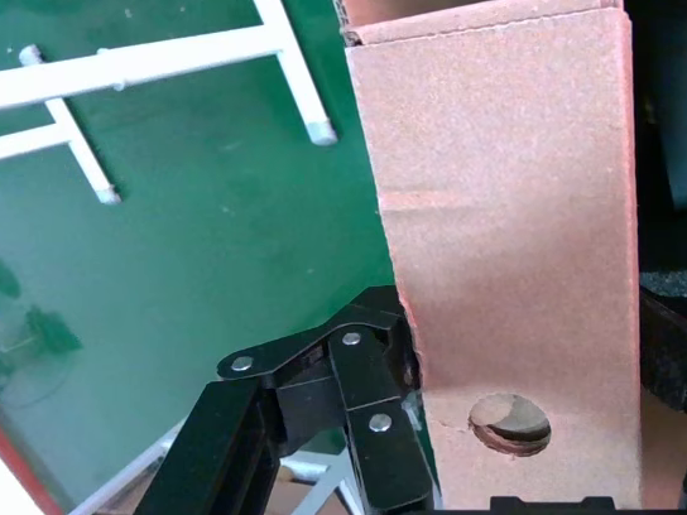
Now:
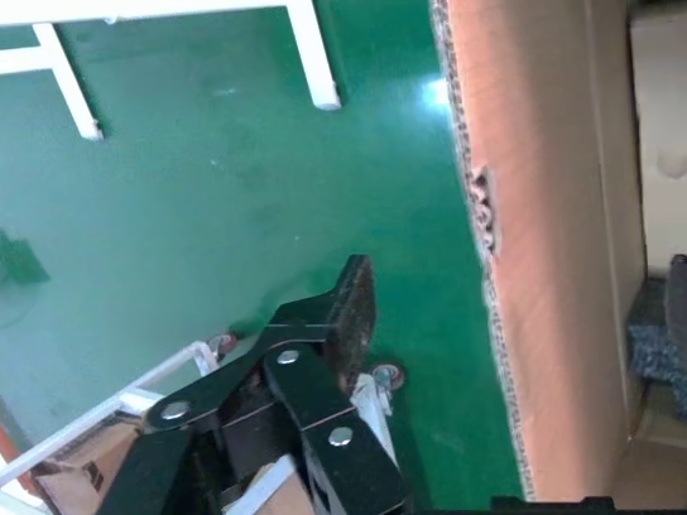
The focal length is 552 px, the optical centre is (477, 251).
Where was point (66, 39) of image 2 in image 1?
[78, 113]
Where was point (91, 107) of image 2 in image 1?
[107, 174]
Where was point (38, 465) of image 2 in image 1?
out of view
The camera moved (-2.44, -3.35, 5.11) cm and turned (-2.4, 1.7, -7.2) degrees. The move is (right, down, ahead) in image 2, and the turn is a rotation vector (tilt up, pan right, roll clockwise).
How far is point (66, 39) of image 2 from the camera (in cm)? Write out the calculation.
Same point in image 1: (78, 113)
Lens distortion: small
Corrected for the turn = (78, 113) rotated by (2.4, -1.7, 7.2) degrees = (70, 33)
Shift in y = 33 − 39 = -6 px, too small to triangulate
Depth ≈ 155.7 cm
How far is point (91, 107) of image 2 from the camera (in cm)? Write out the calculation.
Same point in image 1: (107, 174)
Lens distortion: small
Corrected for the turn = (107, 174) rotated by (2.4, -1.7, 7.2) degrees = (94, 100)
Shift in y = 100 − 107 = -7 px, too small to triangulate
Depth ≈ 163.9 cm
